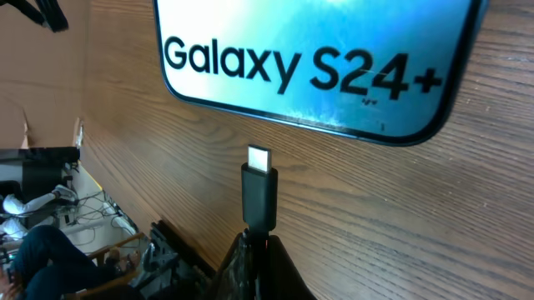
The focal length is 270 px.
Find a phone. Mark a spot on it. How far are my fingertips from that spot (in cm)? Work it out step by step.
Where the fingertips would meet: at (264, 248), depth ≈ 9.5 cm
Phone: at (340, 67), depth ≈ 5.4 cm
Forward = object depth − fingertip depth = 5.4 − 9.5 = -4.1 cm
Right of the fingertips ≈ 1.5 cm
Down from the fingertips ≈ -5.1 cm
Distance = √(forward² + right² + down²) = √((-4.1)² + 1.5² + (-5.1)²) = 6.7 cm
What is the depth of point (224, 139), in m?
0.37
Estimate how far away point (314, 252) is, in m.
0.29
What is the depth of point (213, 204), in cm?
38.9
